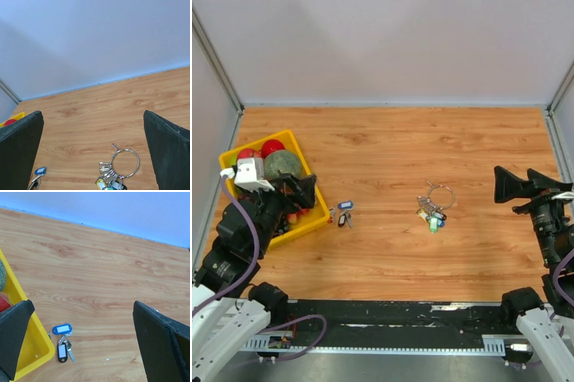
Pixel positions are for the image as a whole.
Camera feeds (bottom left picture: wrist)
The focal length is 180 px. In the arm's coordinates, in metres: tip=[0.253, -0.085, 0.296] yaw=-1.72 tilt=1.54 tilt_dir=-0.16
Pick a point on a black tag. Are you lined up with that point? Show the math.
Black tag: at (62, 351)
Going straight down, the gripper lands at: (38, 365)
Offset right in the picture ≈ 0.053 m
Offset up in the picture ≈ 0.044 m
Picture right, in the arm's axes = (cos(yaw), sin(yaw)) = (cos(-1.72), sin(-1.72)) = (-0.149, -0.989)
Picture up, in the arm's axes = (-sin(yaw), cos(yaw)) = (0.989, -0.149)
Move = offset right · picture right + offset up · picture up = 0.053 · (-0.149, -0.989) + 0.044 · (0.989, -0.149) = (0.036, -0.059) m
Target = tip + move = (0.253, -0.085) + (0.036, -0.059) = (0.289, -0.144) m
Length of the move = √(0.036² + (-0.059)²) = 0.069 m
Lined up (within 0.02 m)? 0.069 ≥ 0.02, so no
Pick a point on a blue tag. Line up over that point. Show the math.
Blue tag: at (62, 329)
Going straight down, the gripper lands at: (38, 365)
Offset right in the picture ≈ 0.051 m
Offset up in the picture ≈ 0.098 m
Picture right, in the arm's axes = (cos(yaw), sin(yaw)) = (cos(-1.72), sin(-1.72)) = (-0.149, -0.989)
Picture up, in the arm's axes = (-sin(yaw), cos(yaw)) = (0.989, -0.149)
Move = offset right · picture right + offset up · picture up = 0.051 · (-0.149, -0.989) + 0.098 · (0.989, -0.149) = (0.089, -0.065) m
Target = tip + move = (0.253, -0.085) + (0.089, -0.065) = (0.342, -0.150) m
Length of the move = √(0.089² + (-0.065)²) = 0.110 m
Already lined up (within 0.02 m)? 0.110 ≥ 0.02, so no
